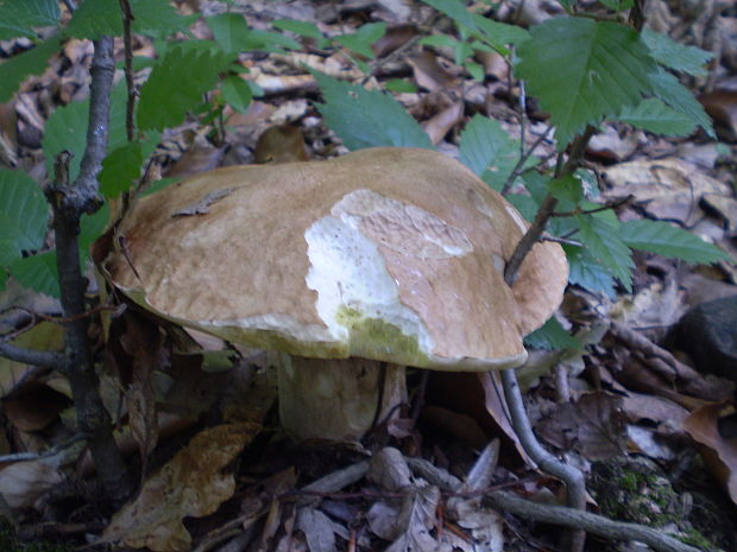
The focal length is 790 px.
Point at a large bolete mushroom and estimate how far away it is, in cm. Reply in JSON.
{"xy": [340, 273], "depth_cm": 27.1}
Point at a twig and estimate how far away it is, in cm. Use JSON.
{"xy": [75, 279], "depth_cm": 29.7}
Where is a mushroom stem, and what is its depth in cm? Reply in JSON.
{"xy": [336, 395], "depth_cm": 34.2}
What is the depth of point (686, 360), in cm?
45.5
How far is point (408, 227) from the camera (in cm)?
28.5
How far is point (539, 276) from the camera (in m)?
0.32
